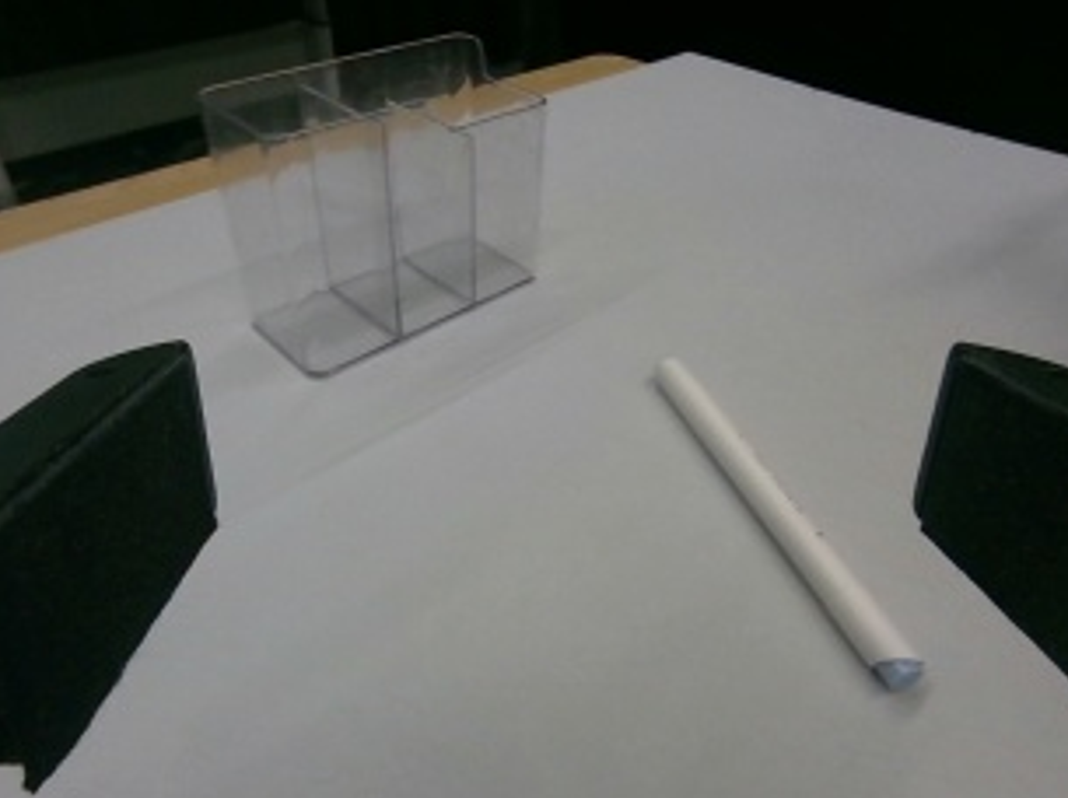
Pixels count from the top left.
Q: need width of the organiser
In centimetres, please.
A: approx. 13.2 cm
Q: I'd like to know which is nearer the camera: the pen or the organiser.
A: the pen
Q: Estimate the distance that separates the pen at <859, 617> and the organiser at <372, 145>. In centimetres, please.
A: approx. 22.1 cm
